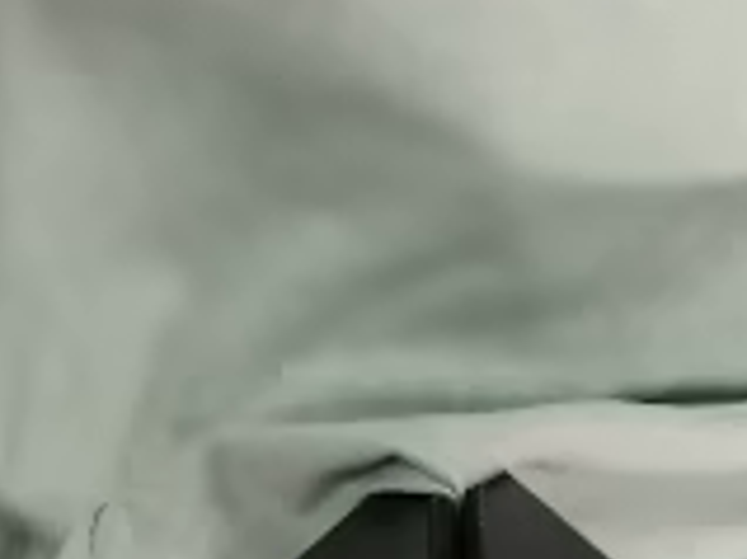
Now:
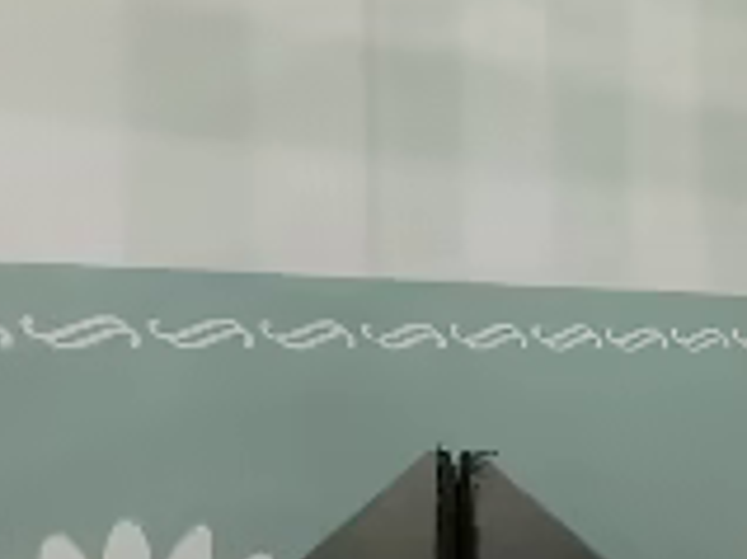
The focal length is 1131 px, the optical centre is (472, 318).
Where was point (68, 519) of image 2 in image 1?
out of view
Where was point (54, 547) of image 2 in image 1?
out of view
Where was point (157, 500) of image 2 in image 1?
out of view
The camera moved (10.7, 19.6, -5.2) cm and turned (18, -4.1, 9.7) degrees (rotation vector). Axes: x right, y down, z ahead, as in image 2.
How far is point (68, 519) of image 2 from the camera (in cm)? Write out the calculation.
Same point in image 1: out of view, so can't triangulate
Estimated depth ≈ 30.0 cm
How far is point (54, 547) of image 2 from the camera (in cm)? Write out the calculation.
Same point in image 1: out of view, so can't triangulate
Estimated depth ≈ 29.7 cm
